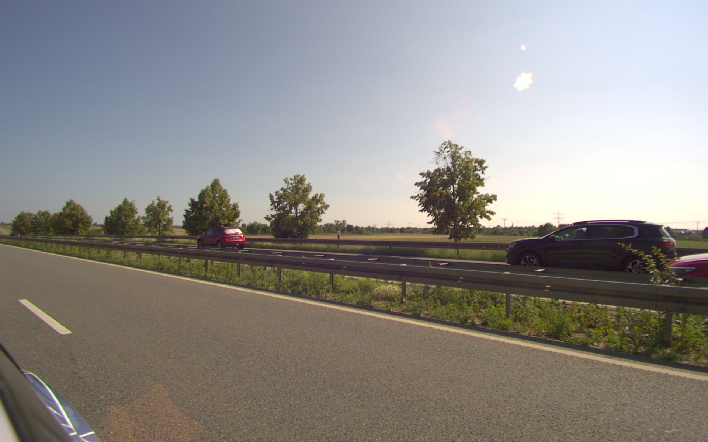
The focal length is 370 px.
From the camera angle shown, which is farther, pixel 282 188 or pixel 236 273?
pixel 282 188

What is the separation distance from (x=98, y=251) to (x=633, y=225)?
24122 mm

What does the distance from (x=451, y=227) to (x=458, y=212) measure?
5.01 ft

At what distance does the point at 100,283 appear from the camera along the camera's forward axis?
32.0 feet

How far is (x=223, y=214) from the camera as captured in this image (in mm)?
40762

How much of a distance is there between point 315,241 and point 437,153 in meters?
9.49

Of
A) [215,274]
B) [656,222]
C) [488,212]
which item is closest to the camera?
[656,222]

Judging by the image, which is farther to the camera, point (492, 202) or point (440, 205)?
point (492, 202)

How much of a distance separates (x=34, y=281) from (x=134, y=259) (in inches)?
287

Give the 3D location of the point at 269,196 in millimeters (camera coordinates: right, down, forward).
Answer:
(-6886, -1930, 31857)

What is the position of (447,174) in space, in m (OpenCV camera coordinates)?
(5.92, -2.62, 22.03)

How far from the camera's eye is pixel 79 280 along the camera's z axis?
10463 millimetres

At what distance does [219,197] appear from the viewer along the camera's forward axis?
4123 centimetres

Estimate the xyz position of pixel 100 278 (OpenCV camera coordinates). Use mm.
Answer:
(-7265, 1675, 10765)

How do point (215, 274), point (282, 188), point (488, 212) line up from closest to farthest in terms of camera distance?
point (215, 274)
point (488, 212)
point (282, 188)

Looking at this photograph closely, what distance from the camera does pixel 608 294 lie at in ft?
15.6

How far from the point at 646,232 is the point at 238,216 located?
39.0m

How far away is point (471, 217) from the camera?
2111 cm

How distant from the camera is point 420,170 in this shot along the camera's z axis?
21.7 m

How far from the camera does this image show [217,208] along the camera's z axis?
42.1 meters

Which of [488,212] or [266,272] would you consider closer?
[266,272]

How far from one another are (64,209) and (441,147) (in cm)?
8598

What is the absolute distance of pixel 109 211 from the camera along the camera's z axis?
61967 millimetres
